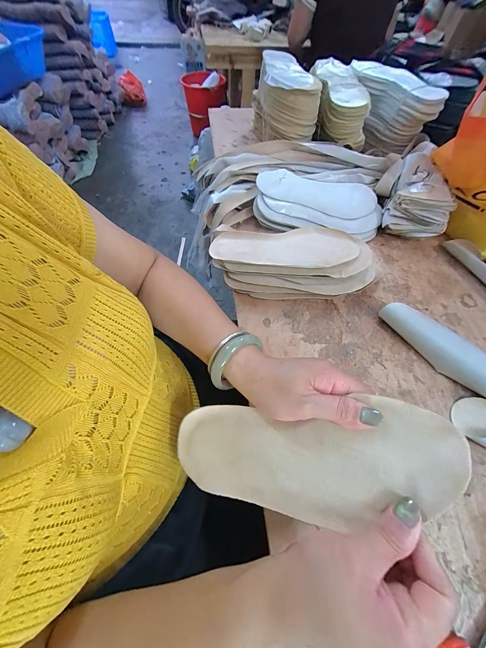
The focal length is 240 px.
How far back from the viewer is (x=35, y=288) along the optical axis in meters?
0.163

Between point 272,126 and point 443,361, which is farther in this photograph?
point 272,126

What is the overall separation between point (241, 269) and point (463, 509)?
15.55 inches

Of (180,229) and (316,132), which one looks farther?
(180,229)

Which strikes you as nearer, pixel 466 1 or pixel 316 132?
pixel 316 132

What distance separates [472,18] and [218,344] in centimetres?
234.2

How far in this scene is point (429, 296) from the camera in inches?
16.33

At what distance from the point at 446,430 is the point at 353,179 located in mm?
502

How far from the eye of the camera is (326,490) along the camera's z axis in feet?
0.665

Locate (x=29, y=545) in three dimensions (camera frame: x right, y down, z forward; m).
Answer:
(-0.118, 0.122, 0.141)

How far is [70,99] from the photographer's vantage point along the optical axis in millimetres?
1735

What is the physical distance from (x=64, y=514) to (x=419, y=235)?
60.8 cm

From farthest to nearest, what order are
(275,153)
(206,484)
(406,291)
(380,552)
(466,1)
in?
(466,1)
(275,153)
(406,291)
(206,484)
(380,552)

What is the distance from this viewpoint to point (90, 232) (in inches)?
9.09

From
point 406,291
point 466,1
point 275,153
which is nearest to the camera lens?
point 406,291

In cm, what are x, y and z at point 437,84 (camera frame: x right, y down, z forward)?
(45.3, -55.8, 54.5)

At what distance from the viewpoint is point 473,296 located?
41.7 centimetres

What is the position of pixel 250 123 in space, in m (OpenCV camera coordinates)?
(0.023, -0.584, 0.695)

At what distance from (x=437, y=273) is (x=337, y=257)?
212 millimetres

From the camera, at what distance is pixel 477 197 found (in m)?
0.417

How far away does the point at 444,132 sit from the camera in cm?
59.2

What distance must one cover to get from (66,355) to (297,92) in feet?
1.948

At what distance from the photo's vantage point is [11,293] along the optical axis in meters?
0.152
